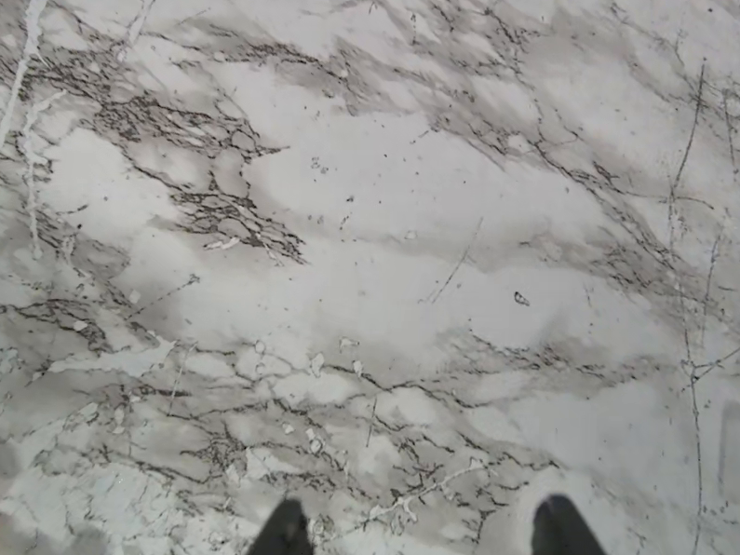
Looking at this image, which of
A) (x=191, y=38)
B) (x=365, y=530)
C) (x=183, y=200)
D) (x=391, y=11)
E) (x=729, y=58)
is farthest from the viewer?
(x=729, y=58)

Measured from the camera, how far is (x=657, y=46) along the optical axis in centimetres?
37.7

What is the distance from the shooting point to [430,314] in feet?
1.018

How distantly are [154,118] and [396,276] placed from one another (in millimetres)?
140

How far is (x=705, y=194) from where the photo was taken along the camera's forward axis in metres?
0.353

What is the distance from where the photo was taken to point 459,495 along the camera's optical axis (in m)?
0.292

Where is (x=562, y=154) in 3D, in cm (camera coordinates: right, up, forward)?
(11.1, 6.7, 34.5)

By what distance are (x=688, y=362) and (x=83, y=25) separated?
1.161 ft

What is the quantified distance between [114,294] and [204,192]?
0.058 metres

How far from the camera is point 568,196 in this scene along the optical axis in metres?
0.339

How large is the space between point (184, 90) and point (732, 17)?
363 millimetres

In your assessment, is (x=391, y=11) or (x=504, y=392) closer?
(x=504, y=392)

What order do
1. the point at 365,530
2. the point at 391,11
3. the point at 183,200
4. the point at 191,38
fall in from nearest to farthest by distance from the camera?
the point at 365,530 < the point at 183,200 < the point at 191,38 < the point at 391,11

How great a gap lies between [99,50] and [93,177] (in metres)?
0.065

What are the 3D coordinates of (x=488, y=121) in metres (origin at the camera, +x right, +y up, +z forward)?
(0.068, 0.084, 0.343)

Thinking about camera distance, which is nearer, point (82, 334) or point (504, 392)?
point (82, 334)

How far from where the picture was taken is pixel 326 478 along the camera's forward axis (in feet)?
0.936

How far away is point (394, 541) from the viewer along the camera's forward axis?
0.283 m

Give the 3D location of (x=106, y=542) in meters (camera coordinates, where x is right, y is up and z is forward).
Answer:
(-0.100, -0.093, 0.269)

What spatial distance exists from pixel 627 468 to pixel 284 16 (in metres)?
0.283

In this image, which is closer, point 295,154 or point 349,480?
point 349,480

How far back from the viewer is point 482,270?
32.0 cm

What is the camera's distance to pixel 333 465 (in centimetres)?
28.7
